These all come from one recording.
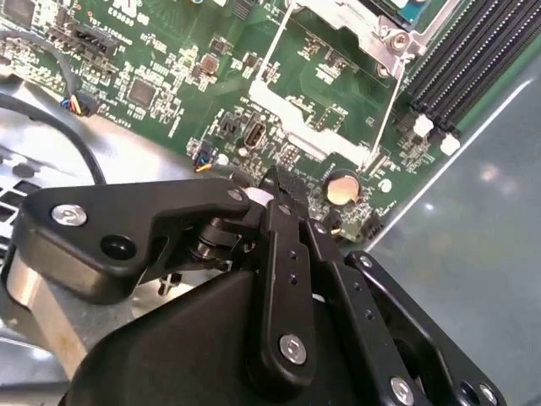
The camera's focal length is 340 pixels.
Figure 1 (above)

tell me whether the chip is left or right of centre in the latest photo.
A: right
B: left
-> B
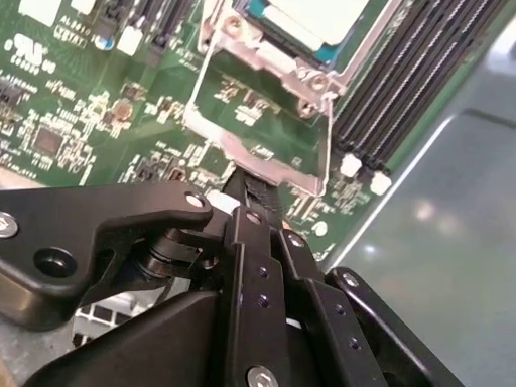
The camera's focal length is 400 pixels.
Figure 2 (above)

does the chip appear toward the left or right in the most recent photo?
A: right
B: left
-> B
